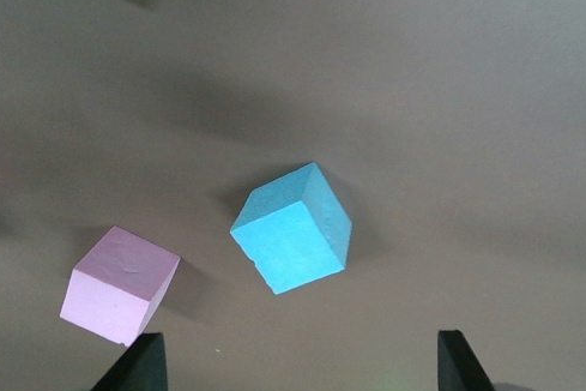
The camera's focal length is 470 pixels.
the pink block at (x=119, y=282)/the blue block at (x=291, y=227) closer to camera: the blue block
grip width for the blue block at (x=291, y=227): 8 cm
